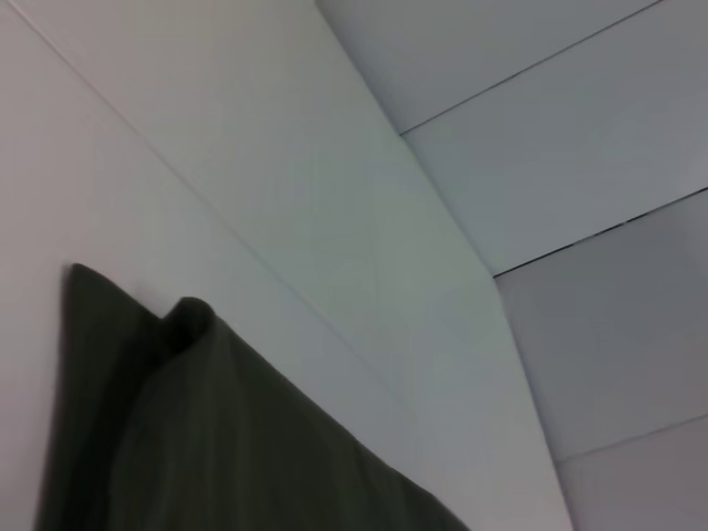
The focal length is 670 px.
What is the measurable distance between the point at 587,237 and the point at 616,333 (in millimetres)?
206

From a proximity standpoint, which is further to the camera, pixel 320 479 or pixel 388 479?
pixel 388 479

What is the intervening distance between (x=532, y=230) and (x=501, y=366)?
32.3 centimetres

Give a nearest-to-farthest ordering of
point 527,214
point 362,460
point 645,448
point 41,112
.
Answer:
point 41,112 → point 362,460 → point 645,448 → point 527,214

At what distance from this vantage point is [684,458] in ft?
3.21

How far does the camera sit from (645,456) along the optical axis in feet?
3.31

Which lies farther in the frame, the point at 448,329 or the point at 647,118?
the point at 647,118

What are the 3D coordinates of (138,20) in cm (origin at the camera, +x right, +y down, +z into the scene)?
(-12.8, -15.4, 42.0)

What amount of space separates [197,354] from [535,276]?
1044 mm

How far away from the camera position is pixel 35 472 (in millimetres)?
219

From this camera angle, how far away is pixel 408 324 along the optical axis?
0.68 m

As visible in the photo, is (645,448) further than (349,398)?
Yes

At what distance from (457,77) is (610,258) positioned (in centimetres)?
45.2

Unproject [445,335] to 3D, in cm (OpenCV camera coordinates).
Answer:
(11.6, 7.7, 78.9)

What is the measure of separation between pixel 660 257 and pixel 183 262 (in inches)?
40.30

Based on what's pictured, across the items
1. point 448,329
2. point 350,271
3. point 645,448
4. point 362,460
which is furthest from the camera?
point 645,448

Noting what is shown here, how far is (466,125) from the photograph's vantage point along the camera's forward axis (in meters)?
1.07

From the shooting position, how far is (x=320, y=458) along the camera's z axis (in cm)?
39.3

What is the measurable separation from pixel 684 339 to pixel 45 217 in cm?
103.6

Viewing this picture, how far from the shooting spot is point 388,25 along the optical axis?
3.102ft

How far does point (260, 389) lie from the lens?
36.6cm

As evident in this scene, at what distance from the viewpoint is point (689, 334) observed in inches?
42.02

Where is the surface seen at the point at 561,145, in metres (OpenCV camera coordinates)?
(0.351, -0.204, 1.106)
